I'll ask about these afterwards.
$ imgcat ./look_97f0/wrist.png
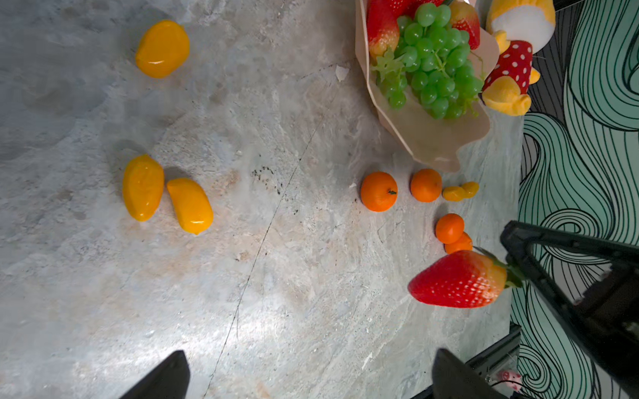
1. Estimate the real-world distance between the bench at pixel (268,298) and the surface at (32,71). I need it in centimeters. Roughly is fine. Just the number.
21
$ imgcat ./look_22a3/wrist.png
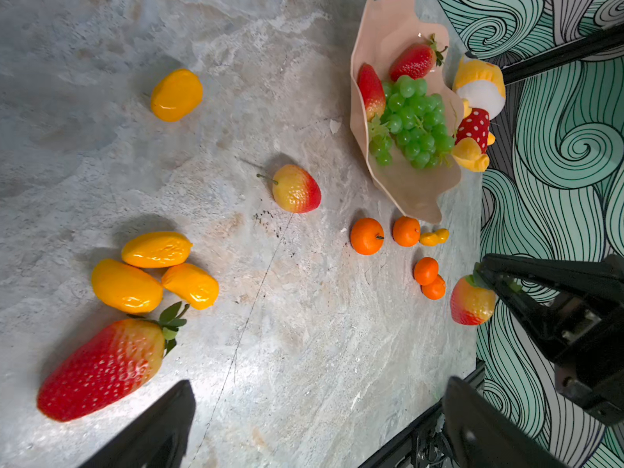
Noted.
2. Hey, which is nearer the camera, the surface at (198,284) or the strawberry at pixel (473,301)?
surface at (198,284)
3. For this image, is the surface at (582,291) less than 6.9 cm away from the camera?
no
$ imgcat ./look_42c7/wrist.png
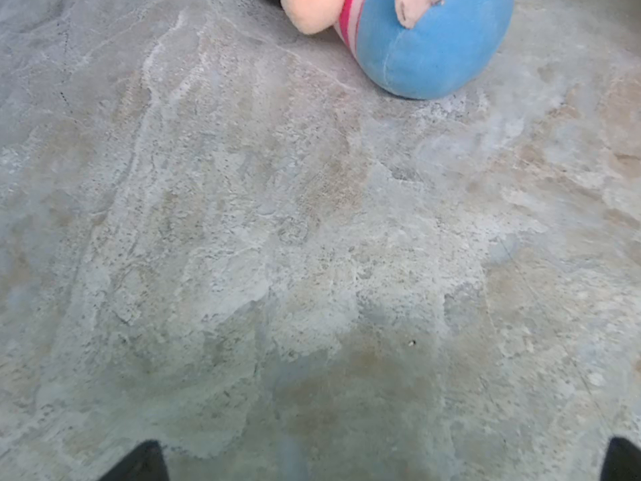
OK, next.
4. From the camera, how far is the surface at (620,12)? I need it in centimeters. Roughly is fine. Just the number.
26
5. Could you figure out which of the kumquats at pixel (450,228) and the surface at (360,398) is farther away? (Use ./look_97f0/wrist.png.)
kumquats at pixel (450,228)
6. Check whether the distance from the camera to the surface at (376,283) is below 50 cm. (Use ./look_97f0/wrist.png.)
yes
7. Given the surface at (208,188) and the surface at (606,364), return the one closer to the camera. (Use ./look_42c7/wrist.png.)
surface at (606,364)
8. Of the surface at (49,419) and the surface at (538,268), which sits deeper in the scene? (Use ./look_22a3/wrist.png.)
surface at (538,268)
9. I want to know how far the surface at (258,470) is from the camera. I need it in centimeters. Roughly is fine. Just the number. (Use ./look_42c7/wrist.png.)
16
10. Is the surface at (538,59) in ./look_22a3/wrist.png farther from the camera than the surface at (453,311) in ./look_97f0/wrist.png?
yes
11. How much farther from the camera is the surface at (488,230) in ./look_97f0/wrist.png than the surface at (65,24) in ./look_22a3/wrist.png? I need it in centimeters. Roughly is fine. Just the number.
36
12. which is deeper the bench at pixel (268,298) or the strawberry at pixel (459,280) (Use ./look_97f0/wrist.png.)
bench
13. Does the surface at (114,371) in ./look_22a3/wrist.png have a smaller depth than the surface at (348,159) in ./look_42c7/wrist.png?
yes
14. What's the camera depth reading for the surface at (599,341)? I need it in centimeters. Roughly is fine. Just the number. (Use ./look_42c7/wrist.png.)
17
